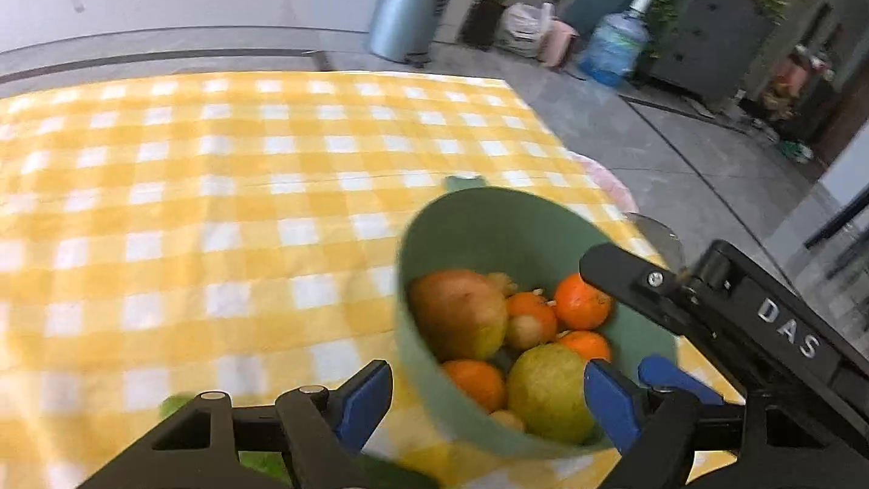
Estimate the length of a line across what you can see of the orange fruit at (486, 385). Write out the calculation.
True size ≈ 3.9 cm
Opposite edges: (455, 359), (504, 401)
Size in the image = √((504 − 455)² + (401 − 359)²) = 65 px
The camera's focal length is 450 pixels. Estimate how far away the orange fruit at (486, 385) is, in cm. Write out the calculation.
Depth = focal length × true size ÷ size in the image = 450 × 3.9 ÷ 65 = 27.0 cm
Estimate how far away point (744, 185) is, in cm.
231.8
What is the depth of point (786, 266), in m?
1.83
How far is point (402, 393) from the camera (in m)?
0.28
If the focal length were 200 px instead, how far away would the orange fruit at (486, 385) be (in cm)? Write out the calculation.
Depth = focal length × true size ÷ size in the image = 200 × 3.9 ÷ 65 = 12.0 cm
